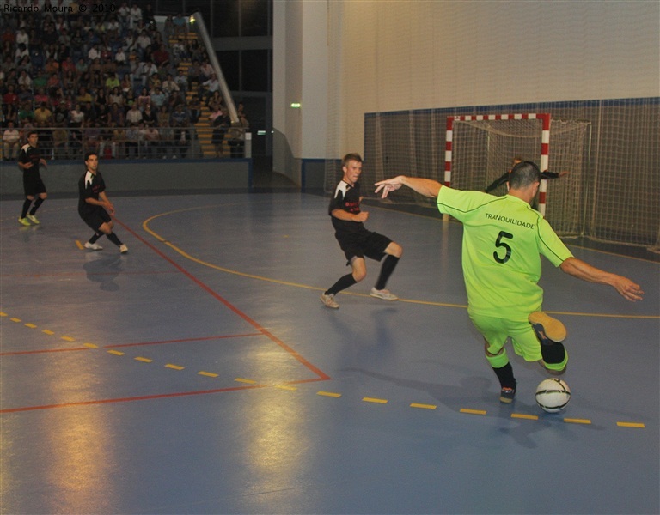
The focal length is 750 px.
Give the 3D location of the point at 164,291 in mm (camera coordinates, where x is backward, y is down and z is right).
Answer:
(-10609, 481, -2343)

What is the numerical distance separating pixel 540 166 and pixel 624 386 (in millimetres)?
10154

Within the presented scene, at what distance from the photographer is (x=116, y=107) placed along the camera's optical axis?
27.2 m

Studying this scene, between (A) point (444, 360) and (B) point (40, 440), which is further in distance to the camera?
(A) point (444, 360)

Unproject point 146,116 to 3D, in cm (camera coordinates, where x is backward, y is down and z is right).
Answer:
(-2706, -511, -663)

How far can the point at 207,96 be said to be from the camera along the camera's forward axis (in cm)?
3019

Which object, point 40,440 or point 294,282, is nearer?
point 40,440

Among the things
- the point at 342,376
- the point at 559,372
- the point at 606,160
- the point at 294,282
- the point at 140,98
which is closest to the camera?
the point at 559,372

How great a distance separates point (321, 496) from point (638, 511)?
75.5 inches

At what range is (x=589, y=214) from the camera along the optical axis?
54.0 ft

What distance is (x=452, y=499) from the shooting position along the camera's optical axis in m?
4.64

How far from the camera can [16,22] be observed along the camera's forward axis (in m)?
30.7

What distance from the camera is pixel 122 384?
668cm

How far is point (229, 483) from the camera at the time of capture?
15.8ft

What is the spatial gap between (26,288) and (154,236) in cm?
534

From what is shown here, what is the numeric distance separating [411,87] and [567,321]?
1546cm

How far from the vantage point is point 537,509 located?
14.9ft

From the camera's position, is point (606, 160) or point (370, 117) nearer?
point (606, 160)

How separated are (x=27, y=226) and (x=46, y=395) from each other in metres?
11.9

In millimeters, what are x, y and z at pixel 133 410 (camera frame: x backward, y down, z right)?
(-6062, 1242, -1590)

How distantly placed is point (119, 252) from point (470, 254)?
30.7ft

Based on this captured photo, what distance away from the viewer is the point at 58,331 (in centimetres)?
845

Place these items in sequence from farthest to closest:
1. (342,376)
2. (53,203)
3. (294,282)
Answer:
(53,203) > (294,282) > (342,376)
